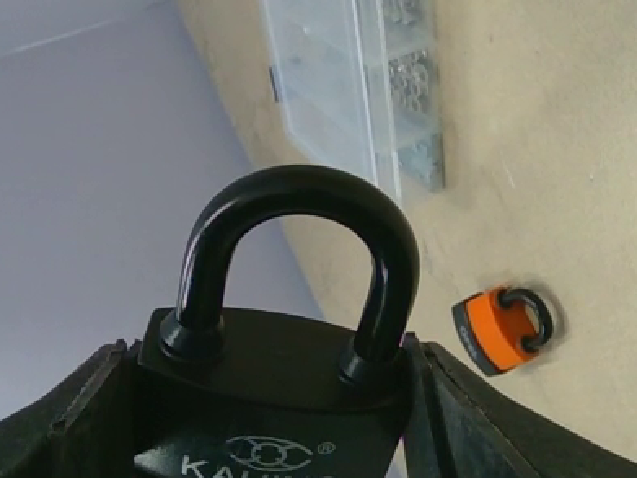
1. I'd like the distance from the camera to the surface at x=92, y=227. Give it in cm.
The camera is 79.5 centimeters from the surface at x=92, y=227.
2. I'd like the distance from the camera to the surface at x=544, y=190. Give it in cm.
The camera is 32.8 centimeters from the surface at x=544, y=190.
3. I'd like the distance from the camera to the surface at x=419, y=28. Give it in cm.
The camera is 35.0 centimeters from the surface at x=419, y=28.
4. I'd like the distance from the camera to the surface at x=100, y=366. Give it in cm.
The camera is 12.0 centimeters from the surface at x=100, y=366.
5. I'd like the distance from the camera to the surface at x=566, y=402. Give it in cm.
The camera is 38.6 centimeters from the surface at x=566, y=402.
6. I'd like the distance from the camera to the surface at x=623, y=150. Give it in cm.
The camera is 27.4 centimeters from the surface at x=623, y=150.
